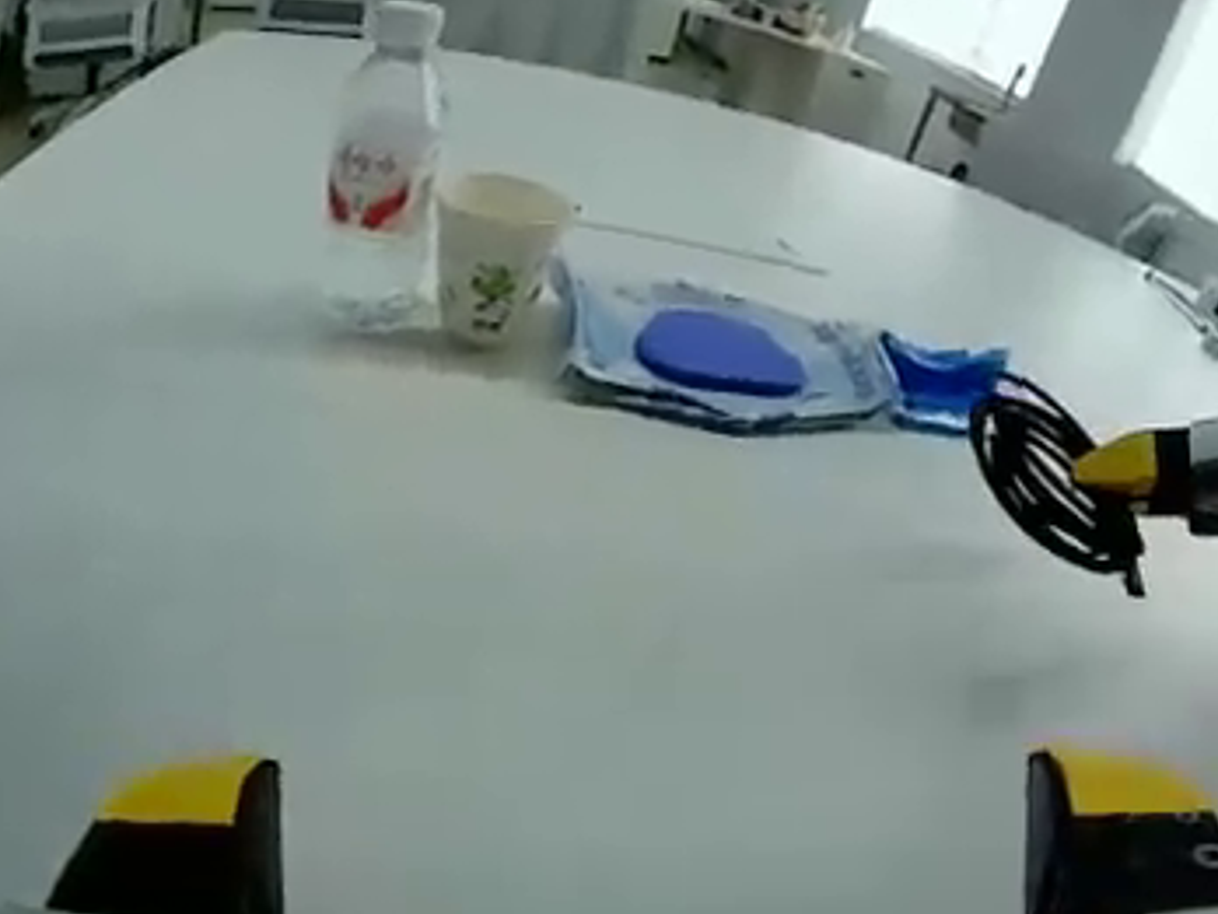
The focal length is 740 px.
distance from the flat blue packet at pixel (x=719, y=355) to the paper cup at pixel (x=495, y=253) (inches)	6.0
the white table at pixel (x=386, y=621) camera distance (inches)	9.9
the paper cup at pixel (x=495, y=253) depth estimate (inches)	14.0
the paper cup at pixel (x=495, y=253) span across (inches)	2.3
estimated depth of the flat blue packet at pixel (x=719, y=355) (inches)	17.4
